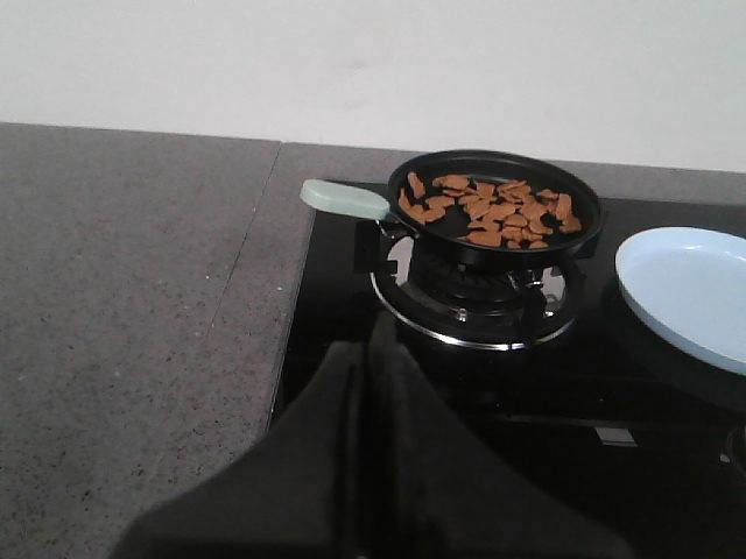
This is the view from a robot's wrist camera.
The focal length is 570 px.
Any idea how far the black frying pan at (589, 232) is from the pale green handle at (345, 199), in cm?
17.7 centimetres
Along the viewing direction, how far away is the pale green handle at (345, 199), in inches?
The camera is 14.6 inches from the pale green handle at (345, 199).
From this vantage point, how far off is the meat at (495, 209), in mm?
459 millimetres from the camera.
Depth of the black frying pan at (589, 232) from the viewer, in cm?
Roughly 40.9 centimetres from the viewpoint.
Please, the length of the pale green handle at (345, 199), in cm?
close to 6.0 centimetres
